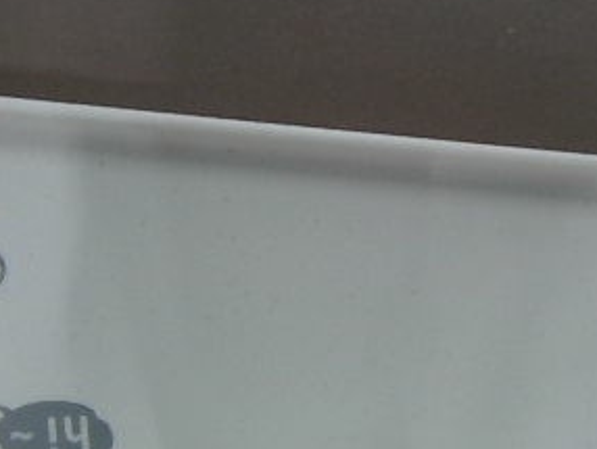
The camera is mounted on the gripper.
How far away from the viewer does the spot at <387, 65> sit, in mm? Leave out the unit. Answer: 227
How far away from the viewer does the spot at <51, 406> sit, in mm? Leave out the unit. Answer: 239
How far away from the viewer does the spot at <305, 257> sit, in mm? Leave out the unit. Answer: 230
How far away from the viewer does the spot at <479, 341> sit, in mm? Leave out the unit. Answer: 230
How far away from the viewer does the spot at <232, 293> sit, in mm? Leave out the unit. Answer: 232
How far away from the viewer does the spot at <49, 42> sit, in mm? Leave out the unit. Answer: 231
